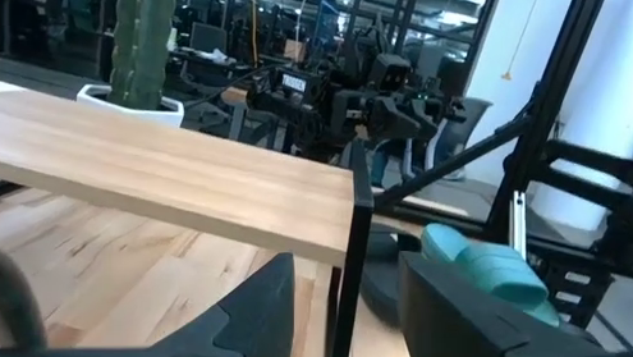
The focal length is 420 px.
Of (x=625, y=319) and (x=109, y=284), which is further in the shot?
(x=625, y=319)

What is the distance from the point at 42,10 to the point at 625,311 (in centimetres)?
614.9

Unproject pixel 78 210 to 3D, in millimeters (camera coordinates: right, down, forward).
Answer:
(-305, 41, 523)

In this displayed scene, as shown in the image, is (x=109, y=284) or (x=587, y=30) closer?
(x=109, y=284)

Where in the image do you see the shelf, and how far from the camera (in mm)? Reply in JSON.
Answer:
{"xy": [155, 168], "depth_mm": 303}

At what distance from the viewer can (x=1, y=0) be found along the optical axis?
176.44 inches

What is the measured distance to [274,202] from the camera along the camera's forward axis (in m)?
0.29

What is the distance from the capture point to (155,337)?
34.8cm

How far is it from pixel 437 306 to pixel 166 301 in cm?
37.5

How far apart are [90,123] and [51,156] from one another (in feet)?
0.34

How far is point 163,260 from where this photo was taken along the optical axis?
464 mm

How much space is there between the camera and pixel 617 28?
4.37 meters

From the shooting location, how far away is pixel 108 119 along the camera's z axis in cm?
39.9

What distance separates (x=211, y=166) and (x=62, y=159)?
106mm

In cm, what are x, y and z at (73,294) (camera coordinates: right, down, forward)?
(-22.4, 10.7, 37.2)

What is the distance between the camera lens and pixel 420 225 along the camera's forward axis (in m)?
0.80

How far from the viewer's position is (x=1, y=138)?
28.7 centimetres

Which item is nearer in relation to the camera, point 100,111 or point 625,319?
point 100,111
